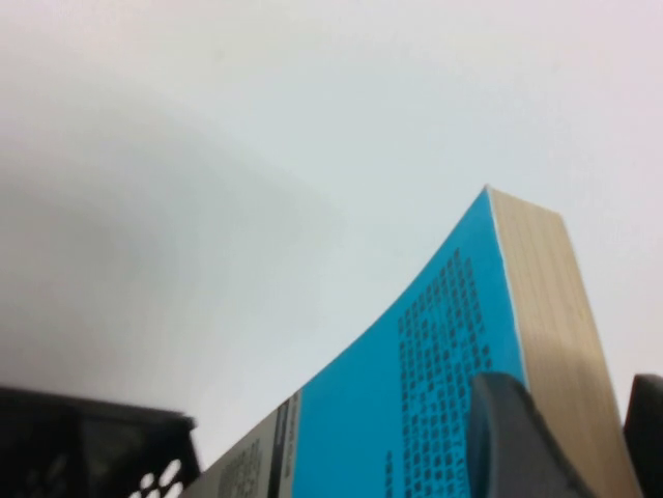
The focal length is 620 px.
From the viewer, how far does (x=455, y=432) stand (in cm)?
12.7

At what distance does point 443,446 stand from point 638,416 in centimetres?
3.8

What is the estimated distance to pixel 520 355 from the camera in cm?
11.3

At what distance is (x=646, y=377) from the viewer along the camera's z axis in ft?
0.35

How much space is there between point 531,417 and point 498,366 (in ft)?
0.09

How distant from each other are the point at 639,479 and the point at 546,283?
39 millimetres

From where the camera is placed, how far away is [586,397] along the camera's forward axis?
11.2 cm

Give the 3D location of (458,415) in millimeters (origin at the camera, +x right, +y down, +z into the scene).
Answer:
(27, 32, 128)

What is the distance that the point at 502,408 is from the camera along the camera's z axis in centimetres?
9.4

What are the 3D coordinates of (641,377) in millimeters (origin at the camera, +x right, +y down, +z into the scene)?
(54, 21, 108)

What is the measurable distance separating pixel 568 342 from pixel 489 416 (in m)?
0.04

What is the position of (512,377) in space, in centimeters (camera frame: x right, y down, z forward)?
(3.2, 2.1, 10.8)

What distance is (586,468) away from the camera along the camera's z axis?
0.10m

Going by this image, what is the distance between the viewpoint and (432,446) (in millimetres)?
133

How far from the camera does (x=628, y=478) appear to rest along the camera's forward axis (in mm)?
108

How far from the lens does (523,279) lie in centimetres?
12.5
